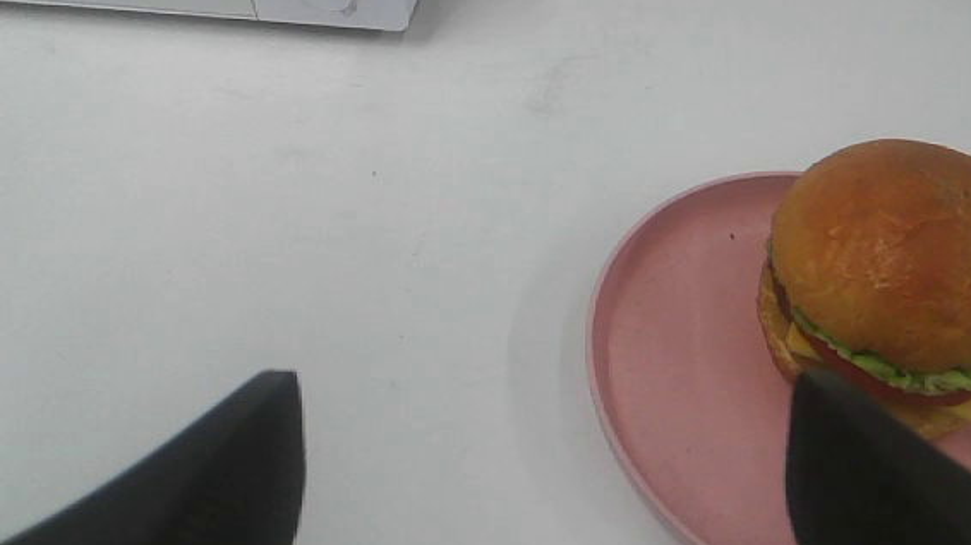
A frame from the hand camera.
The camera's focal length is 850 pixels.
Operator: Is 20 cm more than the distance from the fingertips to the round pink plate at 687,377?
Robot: nope
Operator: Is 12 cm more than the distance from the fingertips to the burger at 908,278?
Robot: nope
